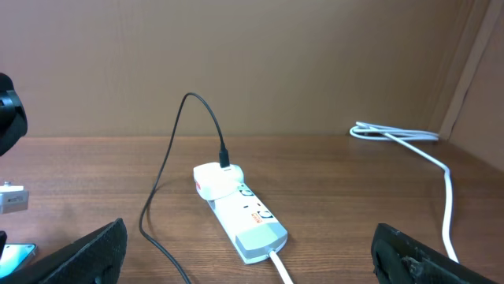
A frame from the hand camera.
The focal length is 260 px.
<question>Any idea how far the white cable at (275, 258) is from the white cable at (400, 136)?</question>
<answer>around 535 millimetres</answer>
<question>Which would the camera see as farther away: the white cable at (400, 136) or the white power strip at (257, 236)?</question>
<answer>the white cable</answer>
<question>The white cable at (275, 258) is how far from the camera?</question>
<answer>around 297 millimetres</answer>
